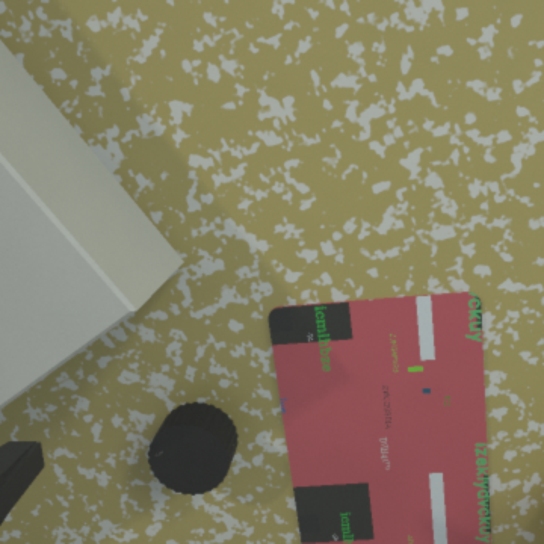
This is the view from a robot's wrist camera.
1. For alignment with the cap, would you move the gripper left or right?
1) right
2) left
2
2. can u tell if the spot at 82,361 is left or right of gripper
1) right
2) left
2
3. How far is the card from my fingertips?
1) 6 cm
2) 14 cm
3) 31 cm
1
